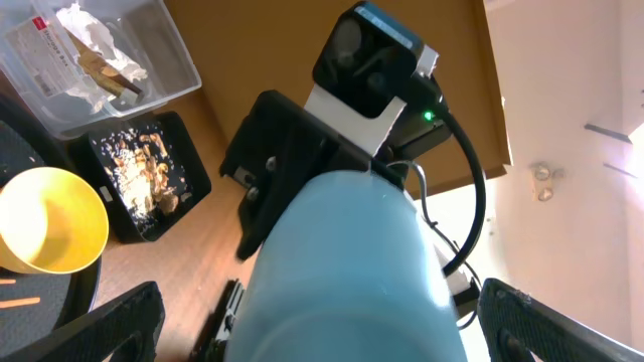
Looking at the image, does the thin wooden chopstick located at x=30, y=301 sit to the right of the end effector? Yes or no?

No

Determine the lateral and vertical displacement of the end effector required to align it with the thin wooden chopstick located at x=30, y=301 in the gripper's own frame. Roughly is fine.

Left by 31 cm and down by 19 cm

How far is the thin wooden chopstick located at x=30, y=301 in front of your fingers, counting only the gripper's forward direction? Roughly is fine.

18 cm

